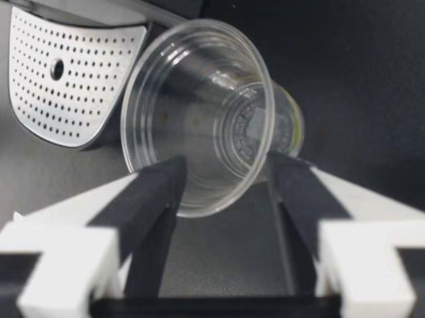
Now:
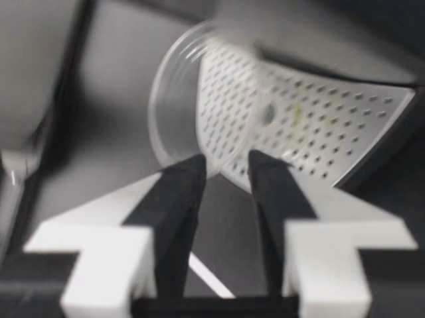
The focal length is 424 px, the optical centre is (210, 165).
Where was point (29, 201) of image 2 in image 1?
out of view
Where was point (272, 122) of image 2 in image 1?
[61, 78]
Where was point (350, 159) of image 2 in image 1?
[113, 94]
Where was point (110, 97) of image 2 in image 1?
out of view
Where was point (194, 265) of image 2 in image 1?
[28, 227]
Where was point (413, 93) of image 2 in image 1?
[146, 30]
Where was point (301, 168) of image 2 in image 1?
[84, 112]
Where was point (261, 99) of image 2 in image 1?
[52, 59]
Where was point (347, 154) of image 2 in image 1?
[111, 90]
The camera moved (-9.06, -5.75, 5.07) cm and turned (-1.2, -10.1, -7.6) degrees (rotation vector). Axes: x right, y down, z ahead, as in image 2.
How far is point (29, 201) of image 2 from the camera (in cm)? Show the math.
Same point in image 1: out of view, so can't triangulate
Depth by eye ≈ 67.6 cm
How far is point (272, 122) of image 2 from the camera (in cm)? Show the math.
Same point in image 1: (61, 78)
Lens distortion: small
With the camera's turn undone = (61, 78) rotated by (1.2, 10.1, 7.6) degrees = (153, 59)
Parallax in x = 153 - 272 = -119 px
Pixels from centre = 153 - 210 = -57 px
Depth = (focal length · move right - pixels from centre · move ahead) / parallax = (424 · (-9.06) - (-57) · 5.07) / (-119) = (-3841.44 - (-288.99)) / (-119) = -3552.45 / (-119) = 29.9 cm
